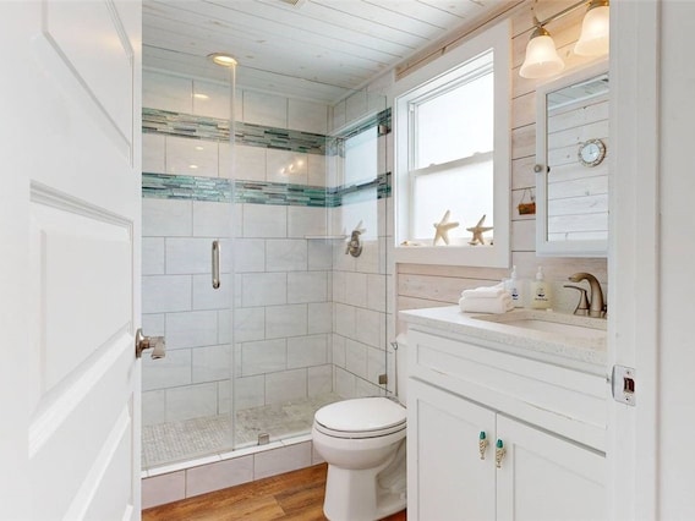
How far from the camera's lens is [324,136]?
315 centimetres

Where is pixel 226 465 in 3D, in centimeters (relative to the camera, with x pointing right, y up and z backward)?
(-62, -106, -218)

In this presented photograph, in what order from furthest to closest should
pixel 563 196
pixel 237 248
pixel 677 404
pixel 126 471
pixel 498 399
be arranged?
pixel 237 248 → pixel 563 196 → pixel 498 399 → pixel 126 471 → pixel 677 404

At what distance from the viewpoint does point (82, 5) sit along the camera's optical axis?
1.80 ft

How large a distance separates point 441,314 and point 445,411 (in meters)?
0.34

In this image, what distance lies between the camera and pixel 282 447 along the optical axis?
2.34 metres

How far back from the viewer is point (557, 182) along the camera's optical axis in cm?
157

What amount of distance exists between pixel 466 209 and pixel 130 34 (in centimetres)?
166

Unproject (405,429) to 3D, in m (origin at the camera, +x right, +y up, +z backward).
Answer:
(0.26, -0.77, -1.91)

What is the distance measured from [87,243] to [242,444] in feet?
6.76

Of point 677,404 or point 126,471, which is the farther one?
point 126,471

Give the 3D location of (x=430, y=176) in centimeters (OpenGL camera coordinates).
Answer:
(46, 46, -234)

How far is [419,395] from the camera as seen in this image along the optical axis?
5.13 feet

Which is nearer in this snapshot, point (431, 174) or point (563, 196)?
point (563, 196)

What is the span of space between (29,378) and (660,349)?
805 mm

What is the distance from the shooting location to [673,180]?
0.61 meters

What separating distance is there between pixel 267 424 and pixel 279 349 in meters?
0.56

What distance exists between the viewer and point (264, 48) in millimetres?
2313

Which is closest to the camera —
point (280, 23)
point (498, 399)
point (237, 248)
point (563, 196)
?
point (498, 399)

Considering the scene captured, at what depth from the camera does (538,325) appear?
159 cm

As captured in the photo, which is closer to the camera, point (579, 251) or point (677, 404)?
point (677, 404)

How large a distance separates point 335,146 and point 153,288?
5.19 ft

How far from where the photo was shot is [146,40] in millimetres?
2262
